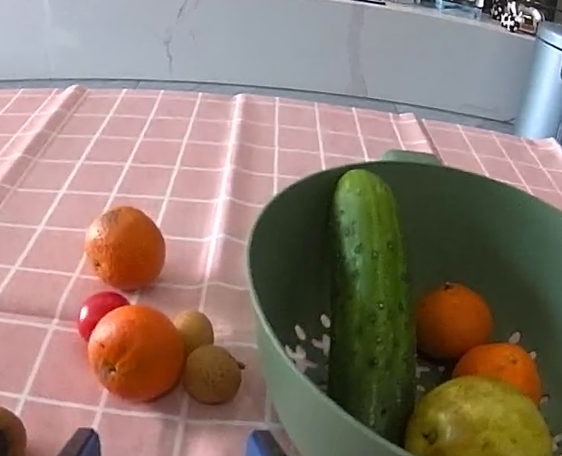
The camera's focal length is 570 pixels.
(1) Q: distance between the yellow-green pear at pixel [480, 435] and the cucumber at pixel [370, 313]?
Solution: approx. 7.1 centimeters
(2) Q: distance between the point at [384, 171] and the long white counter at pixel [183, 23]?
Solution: approx. 149.0 centimeters
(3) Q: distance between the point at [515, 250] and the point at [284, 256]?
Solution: approx. 13.4 centimeters
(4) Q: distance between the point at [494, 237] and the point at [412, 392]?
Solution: approx. 12.0 centimeters
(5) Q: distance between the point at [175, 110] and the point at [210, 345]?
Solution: approx. 33.0 centimeters
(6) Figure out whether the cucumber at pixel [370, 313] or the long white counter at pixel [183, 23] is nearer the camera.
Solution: the cucumber
